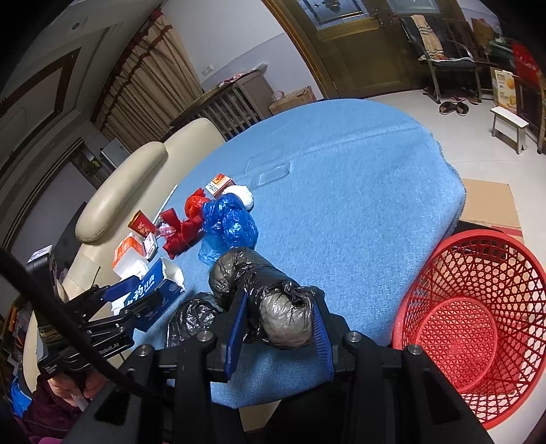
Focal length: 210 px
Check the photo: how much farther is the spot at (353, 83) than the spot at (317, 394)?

~168.7 centimetres

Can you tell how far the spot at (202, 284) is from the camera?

~30.6 centimetres

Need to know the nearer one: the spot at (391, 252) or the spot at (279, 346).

the spot at (279, 346)

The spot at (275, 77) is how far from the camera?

~200.6 centimetres

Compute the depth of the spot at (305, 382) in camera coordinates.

~16.0 centimetres

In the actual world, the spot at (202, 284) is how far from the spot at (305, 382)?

~21.3 centimetres

